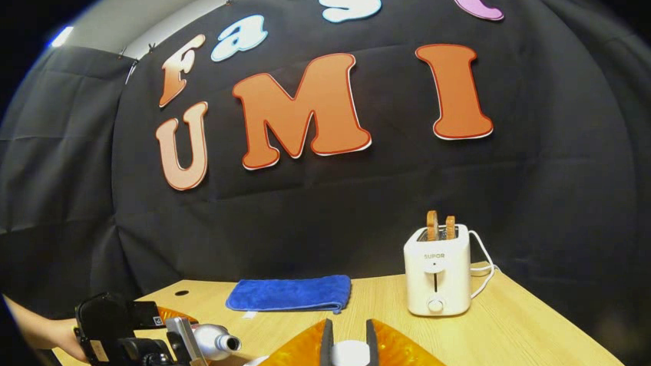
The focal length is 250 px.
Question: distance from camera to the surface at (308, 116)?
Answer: ~644 millimetres

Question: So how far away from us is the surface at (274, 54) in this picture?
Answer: ~671 millimetres

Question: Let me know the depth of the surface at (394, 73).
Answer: ~572 millimetres

